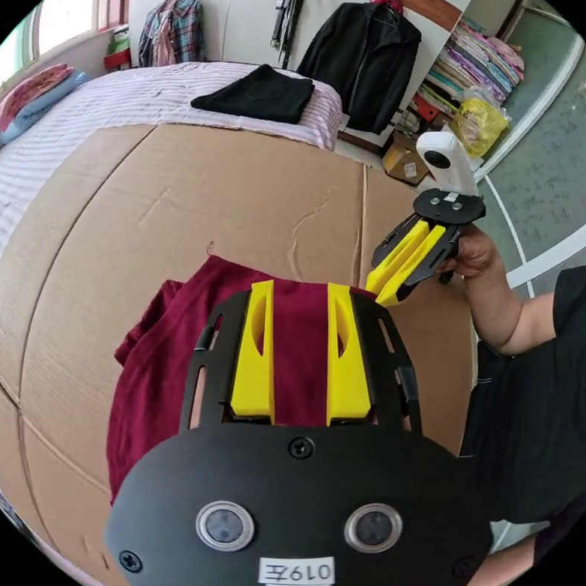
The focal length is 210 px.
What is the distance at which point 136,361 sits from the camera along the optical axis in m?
0.25

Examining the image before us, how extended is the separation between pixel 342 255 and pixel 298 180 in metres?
0.20

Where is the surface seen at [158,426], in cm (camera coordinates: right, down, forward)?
(-19.3, 19.4, 23.3)

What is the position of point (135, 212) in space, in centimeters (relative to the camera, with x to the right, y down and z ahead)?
(-32.5, -16.1, 34.2)

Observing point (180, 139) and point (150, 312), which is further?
point (180, 139)

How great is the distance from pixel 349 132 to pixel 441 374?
247.4 centimetres

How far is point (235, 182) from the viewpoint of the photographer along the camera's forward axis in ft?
1.30

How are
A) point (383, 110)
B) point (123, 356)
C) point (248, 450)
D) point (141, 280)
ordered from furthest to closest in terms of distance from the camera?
point (383, 110) > point (141, 280) > point (123, 356) > point (248, 450)

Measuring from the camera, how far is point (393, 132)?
174.8cm

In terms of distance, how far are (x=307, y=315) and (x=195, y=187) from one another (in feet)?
1.13

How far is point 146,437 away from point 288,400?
0.22 metres

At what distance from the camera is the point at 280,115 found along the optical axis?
1.817ft

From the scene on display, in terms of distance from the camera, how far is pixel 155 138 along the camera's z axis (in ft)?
1.41

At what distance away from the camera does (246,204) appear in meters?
0.38

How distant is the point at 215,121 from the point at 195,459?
2.515 ft

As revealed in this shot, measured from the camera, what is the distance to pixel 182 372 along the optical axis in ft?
0.87

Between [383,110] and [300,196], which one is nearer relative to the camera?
[300,196]

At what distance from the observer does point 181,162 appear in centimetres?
40.3

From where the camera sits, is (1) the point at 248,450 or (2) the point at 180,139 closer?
(1) the point at 248,450

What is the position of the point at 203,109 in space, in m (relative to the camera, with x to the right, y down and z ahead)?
(-0.321, -0.646, 0.532)

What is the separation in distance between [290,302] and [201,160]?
400mm

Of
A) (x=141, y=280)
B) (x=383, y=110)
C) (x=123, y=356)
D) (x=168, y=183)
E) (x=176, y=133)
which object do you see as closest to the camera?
(x=123, y=356)

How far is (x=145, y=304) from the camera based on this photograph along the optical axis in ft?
0.96
